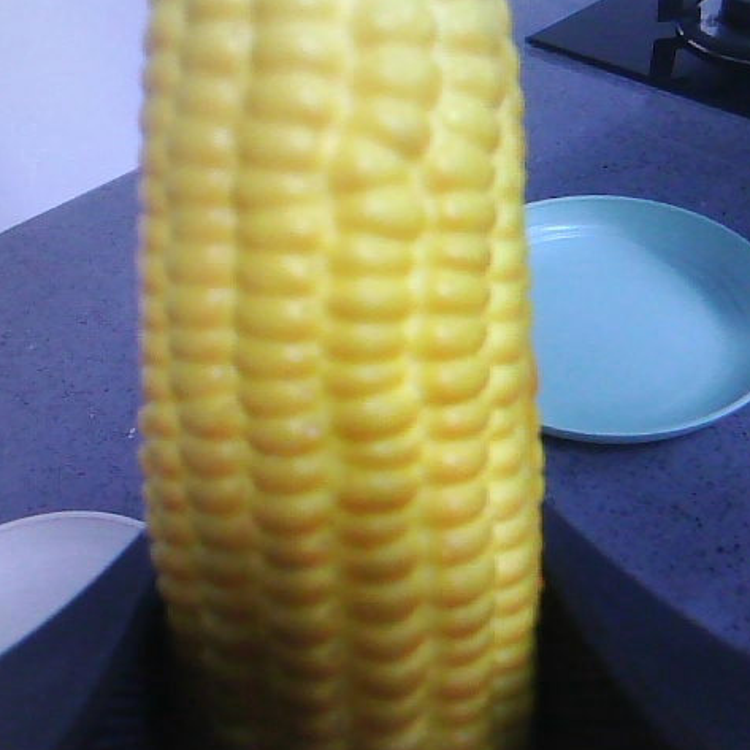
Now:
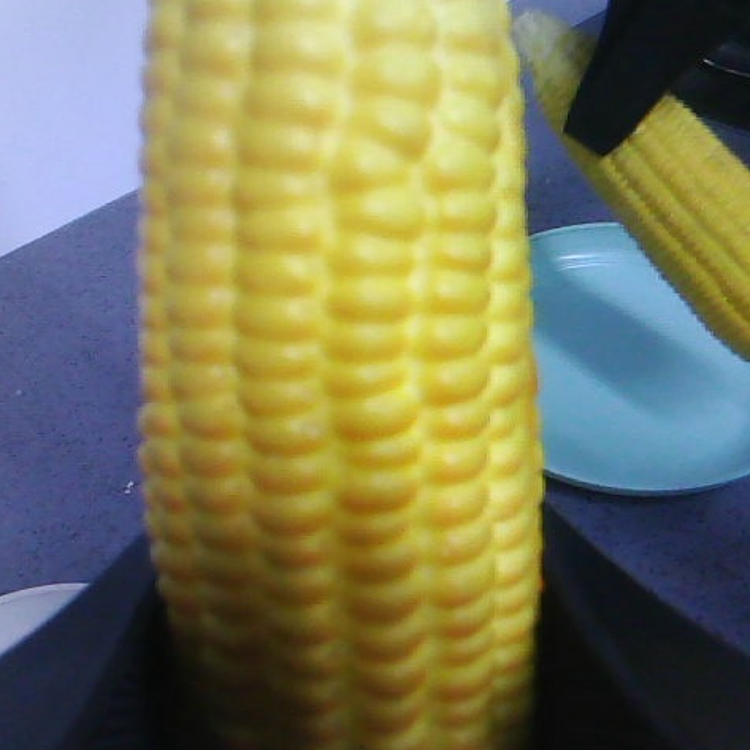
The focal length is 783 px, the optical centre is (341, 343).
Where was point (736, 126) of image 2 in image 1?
[724, 108]
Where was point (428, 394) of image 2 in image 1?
moved
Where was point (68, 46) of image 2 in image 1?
[84, 24]
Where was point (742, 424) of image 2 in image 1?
[707, 380]
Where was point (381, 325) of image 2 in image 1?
moved
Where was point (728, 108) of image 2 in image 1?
[718, 92]
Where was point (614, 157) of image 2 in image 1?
moved
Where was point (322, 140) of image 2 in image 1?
moved
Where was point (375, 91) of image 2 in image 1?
moved
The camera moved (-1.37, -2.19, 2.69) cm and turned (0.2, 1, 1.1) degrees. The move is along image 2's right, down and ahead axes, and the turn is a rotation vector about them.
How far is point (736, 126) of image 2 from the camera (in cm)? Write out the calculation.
Match in image 1: (724, 108)
Lens distortion: small
With the camera's turn undone = (724, 108) rotated by (-0.2, -1, -1.1) degrees = (702, 106)
Parallax in x = 702 - 736 = -34 px
Pixels from centre = 702 - 341 = 361 px
Depth = (focal length · move right - pixels from centre · move ahead) / parallax = (783 · (-1.37) - 361 · 2.69) / (-34) = (-1072.71 - 971.09) / (-34) = -2043.8 / (-34) = 60.1 cm
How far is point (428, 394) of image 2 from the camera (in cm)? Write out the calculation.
Match in image 1: it moved, so can't triangulate
Depth ≈ 7.7 cm
